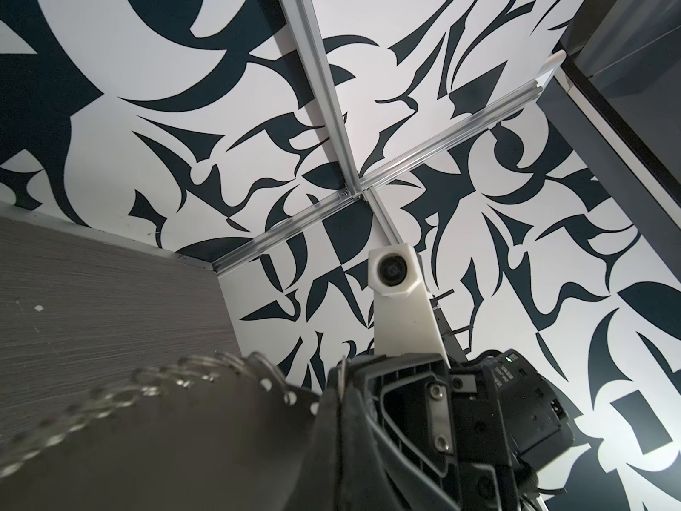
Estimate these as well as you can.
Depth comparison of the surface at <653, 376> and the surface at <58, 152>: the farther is the surface at <653, 376>.
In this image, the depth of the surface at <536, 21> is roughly 0.528 meters.
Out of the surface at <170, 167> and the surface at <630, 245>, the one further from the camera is the surface at <630, 245>.
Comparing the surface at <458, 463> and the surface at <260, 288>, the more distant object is the surface at <260, 288>.
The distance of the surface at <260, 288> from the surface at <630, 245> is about 0.879 meters.
